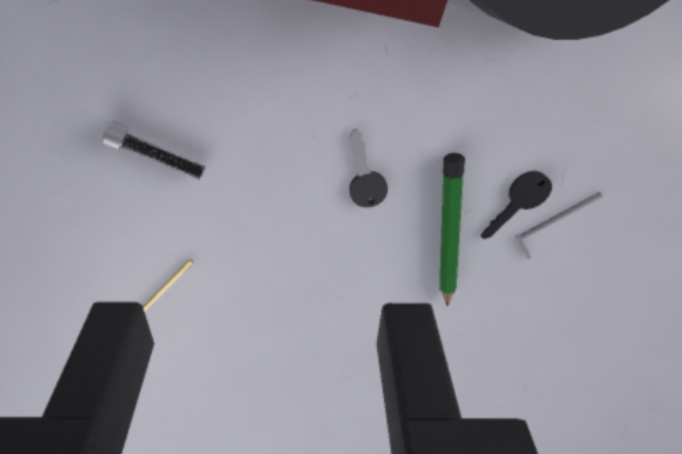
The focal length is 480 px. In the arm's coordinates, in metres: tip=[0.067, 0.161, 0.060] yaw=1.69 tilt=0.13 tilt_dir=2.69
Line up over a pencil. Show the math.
Pencil: at (450, 222)
Going straight down, the gripper lands at: (264, 132)
Error right in the picture ≈ 0.094 m
Error up in the picture ≈ -0.048 m
Picture right, in the arm's axes = (cos(yaw), sin(yaw)) = (cos(1.69), sin(1.69)) = (-0.119, 0.993)
Picture up, in the arm's axes = (-sin(yaw), cos(yaw)) = (-0.993, -0.119)
Move = error right × picture right + error up × picture up = 0.094 × (-0.119, 0.993) + (-0.048) × (-0.993, -0.119) = (0.036, 0.099) m
Target = tip + move = (0.067, 0.161) + (0.036, 0.099) = (0.103, 0.260) m
Length of the move = √(0.036² + 0.099²) = 0.105 m
Already lined up (within 0.02 m)? 0.105 ≥ 0.02, so no
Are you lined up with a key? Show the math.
Key: at (365, 177)
Going straight down, the gripper lands at: (264, 132)
Error right in the picture ≈ 0.049 m
Error up in the picture ≈ -0.023 m
Picture right, in the arm's axes = (cos(yaw), sin(yaw)) = (cos(1.69), sin(1.69)) = (-0.119, 0.993)
Picture up, in the arm's axes = (-sin(yaw), cos(yaw)) = (-0.993, -0.119)
Move = error right × picture right + error up × picture up = 0.049 × (-0.119, 0.993) + (-0.023) × (-0.993, -0.119) = (0.017, 0.051) m
Target = tip + move = (0.067, 0.161) + (0.017, 0.051) = (0.084, 0.212) m
Length of the move = √(0.017² + 0.051²) = 0.054 m
Lined up (within 0.02 m)? 0.054 ≥ 0.02, so no
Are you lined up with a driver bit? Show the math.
Driver bit: at (167, 284)
Going straight down, the gripper lands at: (264, 132)
Error right in the picture ≈ -0.057 m
Error up in the picture ≈ -0.087 m
Picture right, in the arm's axes = (cos(yaw), sin(yaw)) = (cos(1.69), sin(1.69)) = (-0.119, 0.993)
Picture up, in the arm's axes = (-sin(yaw), cos(yaw)) = (-0.993, -0.119)
Move = error right × picture right + error up × picture up = -0.057 × (-0.119, 0.993) + (-0.087) × (-0.993, -0.119) = (0.093, -0.046) m
Target = tip + move = (0.067, 0.161) + (0.093, -0.046) = (0.160, 0.115) m
Length of the move = √(0.093² + (-0.046)²) = 0.104 m
Lined up (within 0.02 m)? 0.104 ≥ 0.02, so no
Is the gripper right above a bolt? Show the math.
Bolt: at (124, 140)
Going straight down, the gripper lands at: (264, 132)
Error right in the picture ≈ -0.062 m
Error up in the picture ≈ 0.001 m
Picture right, in the arm's axes = (cos(yaw), sin(yaw)) = (cos(1.69), sin(1.69)) = (-0.119, 0.993)
Picture up, in the arm's axes = (-sin(yaw), cos(yaw)) = (-0.993, -0.119)
Move = error right × picture right + error up × picture up = -0.062 × (-0.119, 0.993) + 0.001 × (-0.993, -0.119) = (0.006, -0.062) m
Target = tip + move = (0.067, 0.161) + (0.006, -0.062) = (0.073, 0.099) m
Length of the move = √(0.006² + (-0.062)²) = 0.062 m
Lined up (within 0.02 m)? 0.062 ≥ 0.02, so no
